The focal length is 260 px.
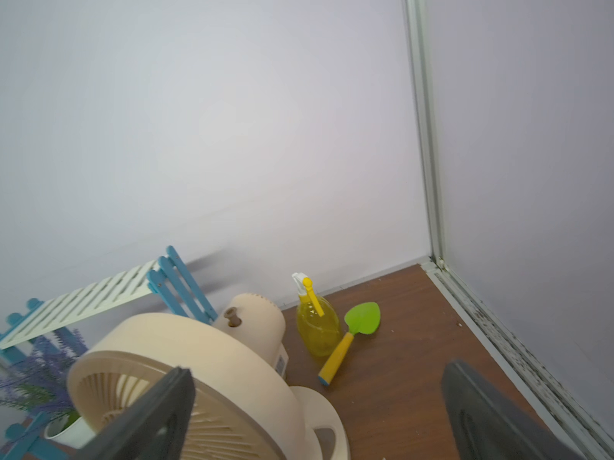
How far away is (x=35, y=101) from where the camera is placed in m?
0.46

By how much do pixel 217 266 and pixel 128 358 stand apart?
0.44m

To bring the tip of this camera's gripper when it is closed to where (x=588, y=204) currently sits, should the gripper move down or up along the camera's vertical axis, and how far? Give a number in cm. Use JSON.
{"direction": "up", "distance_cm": 7.8}

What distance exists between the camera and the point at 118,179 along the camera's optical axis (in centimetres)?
52.4

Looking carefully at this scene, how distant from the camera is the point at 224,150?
1.736 ft

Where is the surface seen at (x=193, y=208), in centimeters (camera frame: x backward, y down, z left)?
(-56.7, -4.4, 25.0)

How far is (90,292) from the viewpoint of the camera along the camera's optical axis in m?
0.46

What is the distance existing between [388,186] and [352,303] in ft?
0.91

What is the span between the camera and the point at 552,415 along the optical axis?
36.2cm

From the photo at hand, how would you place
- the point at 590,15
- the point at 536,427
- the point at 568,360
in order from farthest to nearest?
the point at 568,360 → the point at 590,15 → the point at 536,427

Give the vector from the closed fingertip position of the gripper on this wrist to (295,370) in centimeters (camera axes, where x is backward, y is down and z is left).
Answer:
(-43.5, 22.0, 2.3)

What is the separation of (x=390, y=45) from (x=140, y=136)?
51.1cm

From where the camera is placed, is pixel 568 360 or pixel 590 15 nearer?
pixel 590 15

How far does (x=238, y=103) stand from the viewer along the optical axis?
501 millimetres

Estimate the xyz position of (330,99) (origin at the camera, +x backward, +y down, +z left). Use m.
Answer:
(-0.522, -0.246, -0.048)

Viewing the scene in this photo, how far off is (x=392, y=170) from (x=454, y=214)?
0.16 metres

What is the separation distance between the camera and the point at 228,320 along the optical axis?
1.050ft

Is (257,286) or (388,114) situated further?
(257,286)

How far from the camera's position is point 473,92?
411 millimetres

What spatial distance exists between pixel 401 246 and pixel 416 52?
1.328 ft

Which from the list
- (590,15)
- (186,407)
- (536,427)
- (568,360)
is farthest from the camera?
(568,360)

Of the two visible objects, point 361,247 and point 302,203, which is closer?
point 302,203

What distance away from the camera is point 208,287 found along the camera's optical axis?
646 mm

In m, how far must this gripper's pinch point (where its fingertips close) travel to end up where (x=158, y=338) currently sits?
0.17

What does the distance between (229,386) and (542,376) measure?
494mm

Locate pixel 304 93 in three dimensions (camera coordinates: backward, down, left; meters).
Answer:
(-0.511, -0.251, 0.004)

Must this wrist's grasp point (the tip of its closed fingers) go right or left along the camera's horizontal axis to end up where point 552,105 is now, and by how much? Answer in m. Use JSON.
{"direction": "right", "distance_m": 0.282}
